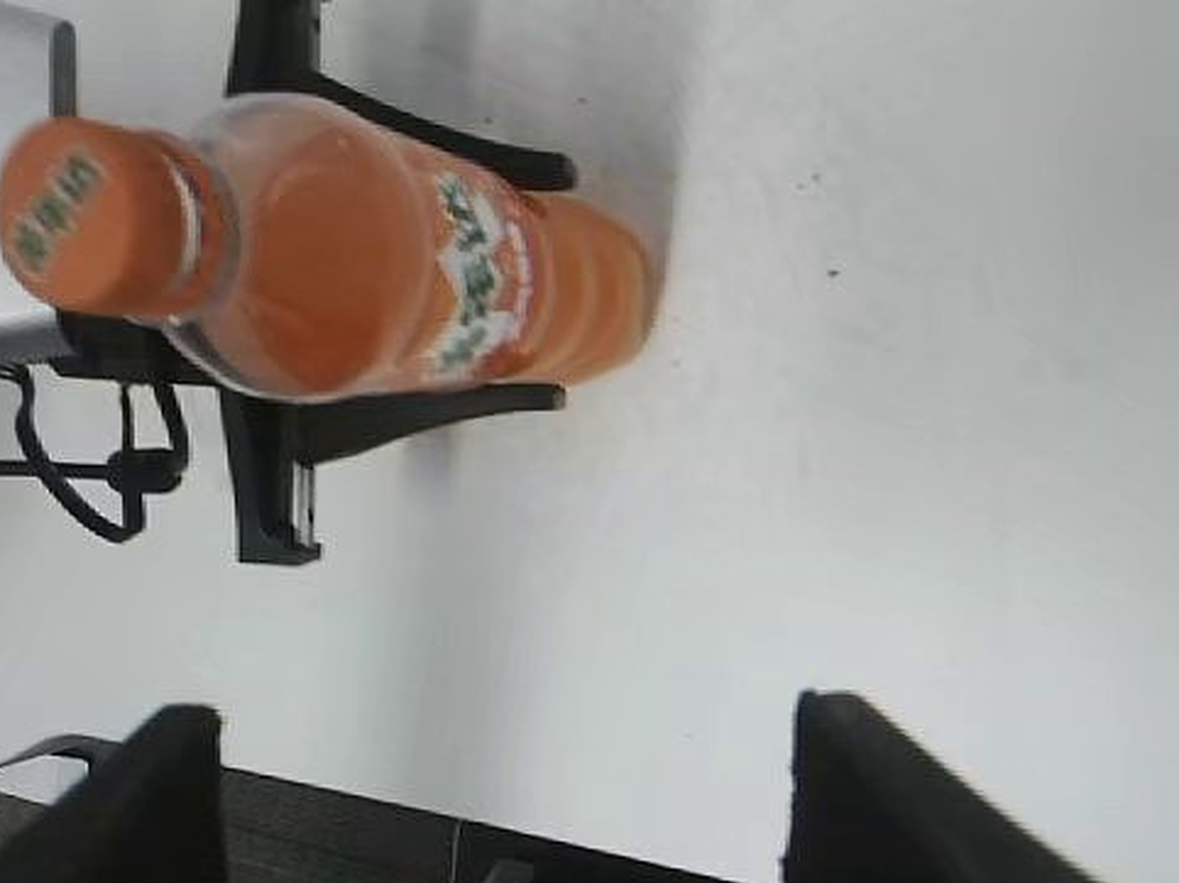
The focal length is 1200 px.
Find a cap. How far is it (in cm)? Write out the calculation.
Location: (113, 226)
Opposite edges: (92, 312), (130, 130)
Apparent span = √((130 − 92)² + (312 − 130)²) = 186 px
Real span ≈ 2.9 cm
Distance = focal length × real span ÷ apparent span = 1200 × 2.9 ÷ 186 = 18.7 cm
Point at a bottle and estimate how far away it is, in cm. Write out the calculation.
Location: (314, 255)
Opposite edges: (268, 395), (373, 126)
Apparent span = √((373 − 268)² + (395 − 126)²) = 289 px
Real span ≈ 5.7 cm
Distance = focal length × real span ÷ apparent span = 1200 × 5.7 ÷ 289 = 23.7 cm
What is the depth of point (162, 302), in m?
0.20
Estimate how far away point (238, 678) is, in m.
0.47
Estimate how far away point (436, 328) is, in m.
0.25
